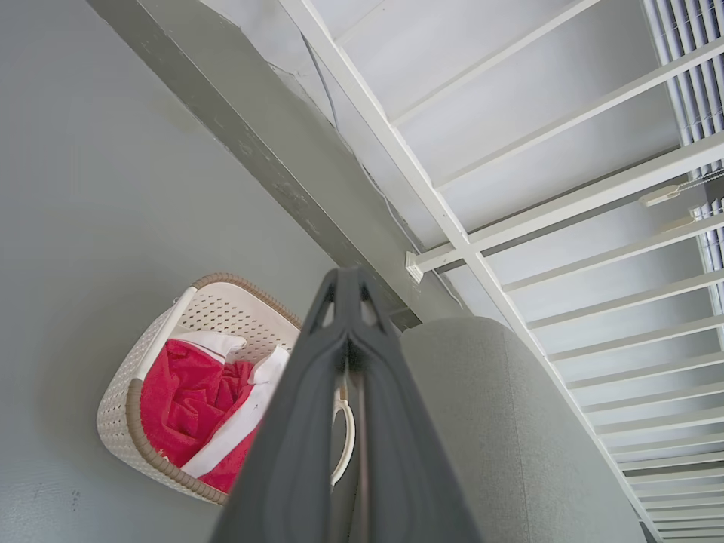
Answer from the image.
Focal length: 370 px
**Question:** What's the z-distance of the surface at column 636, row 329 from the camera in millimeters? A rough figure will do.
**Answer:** 1190

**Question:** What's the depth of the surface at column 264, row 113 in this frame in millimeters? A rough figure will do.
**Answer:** 737

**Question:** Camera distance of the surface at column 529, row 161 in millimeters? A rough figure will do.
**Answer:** 1059

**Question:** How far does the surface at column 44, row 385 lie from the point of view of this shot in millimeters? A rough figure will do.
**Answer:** 361

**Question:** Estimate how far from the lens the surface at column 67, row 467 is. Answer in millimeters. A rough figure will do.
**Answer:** 355

